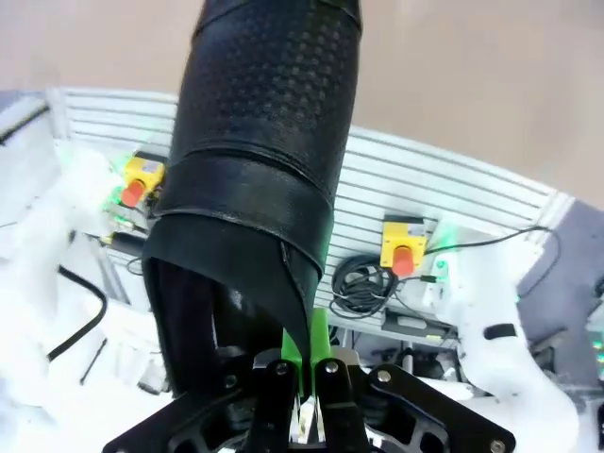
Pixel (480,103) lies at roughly 31 cm from the camera.
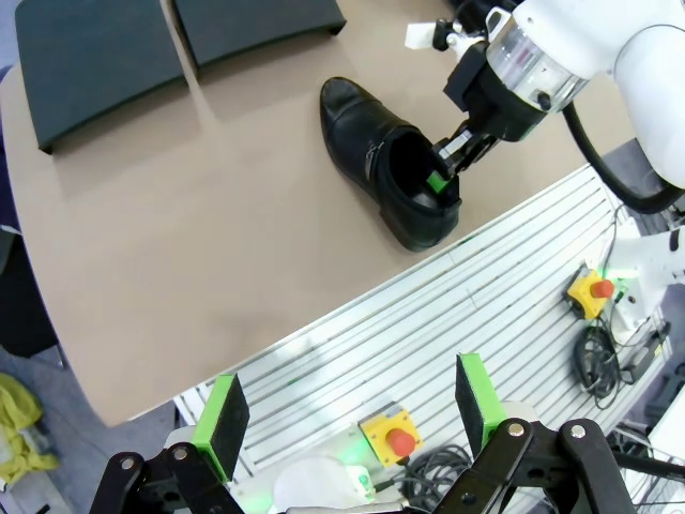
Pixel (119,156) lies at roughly 45 cm from the camera.
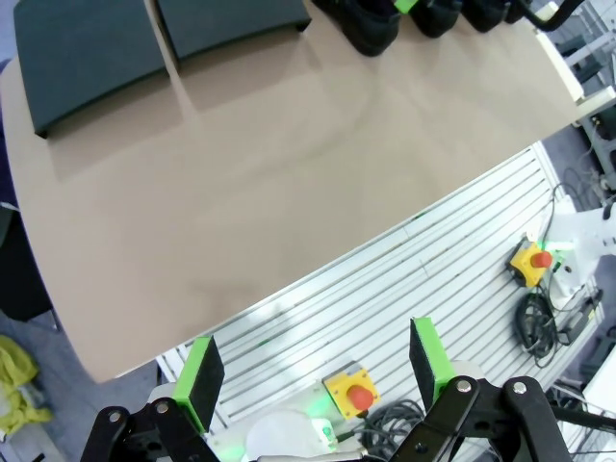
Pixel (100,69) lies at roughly 38 cm from the camera.
